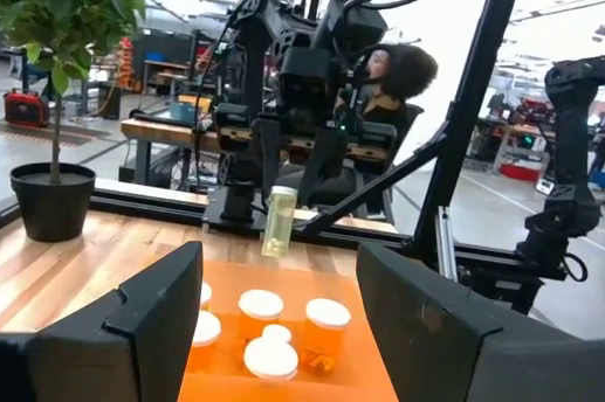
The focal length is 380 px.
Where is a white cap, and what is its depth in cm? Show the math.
Pixel: (327, 312)
Edges: (306, 308), (350, 319)
Apparent size = sqrt((350 - 306)^2 + (319 - 308)^2) = 45 px
Real size: about 4.6 cm
Depth = focal length * real size / apparent size = 380 * 4.6 / 45 = 38.8 cm
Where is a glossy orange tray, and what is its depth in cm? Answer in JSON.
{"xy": [358, 382], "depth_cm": 39.1}
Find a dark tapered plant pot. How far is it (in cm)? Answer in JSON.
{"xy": [54, 203], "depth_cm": 56.1}
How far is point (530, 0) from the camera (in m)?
4.390
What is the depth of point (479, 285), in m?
0.745
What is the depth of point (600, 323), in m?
2.392
